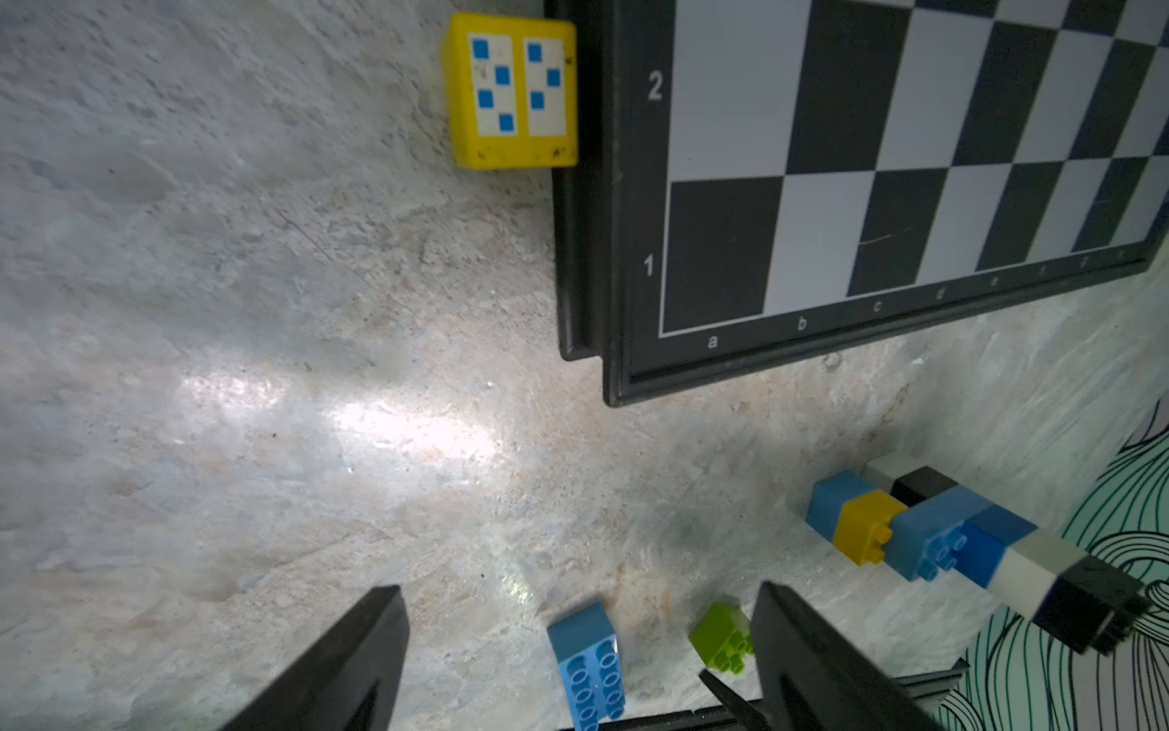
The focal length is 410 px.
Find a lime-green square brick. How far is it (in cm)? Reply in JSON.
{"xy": [720, 638], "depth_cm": 25.8}
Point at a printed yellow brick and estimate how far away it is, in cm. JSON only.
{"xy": [866, 513], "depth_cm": 24.4}
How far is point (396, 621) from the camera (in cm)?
9.2
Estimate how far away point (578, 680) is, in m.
0.202
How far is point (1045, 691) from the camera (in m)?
0.549
